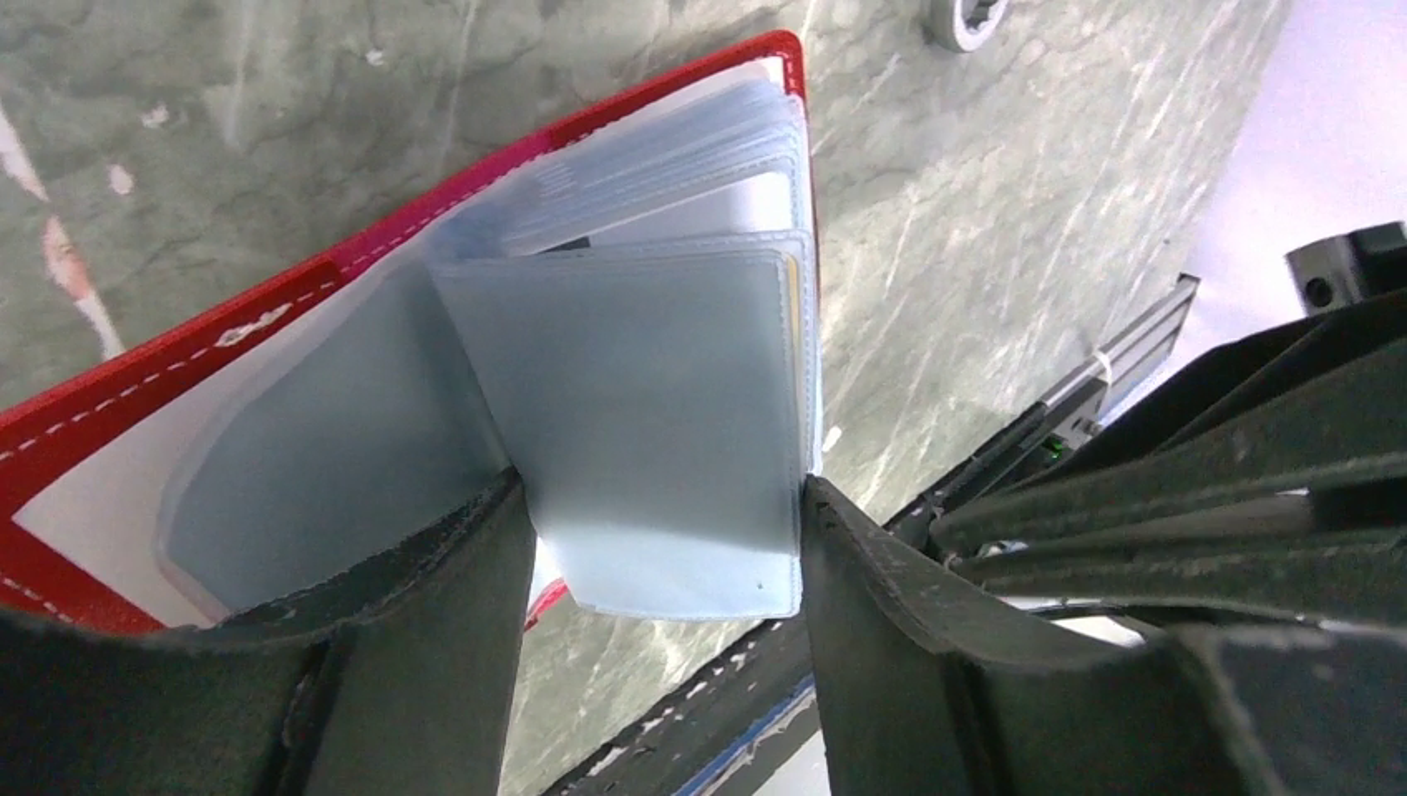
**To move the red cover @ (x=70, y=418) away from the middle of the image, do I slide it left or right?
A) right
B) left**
B

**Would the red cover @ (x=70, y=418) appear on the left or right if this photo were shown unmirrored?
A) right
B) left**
B

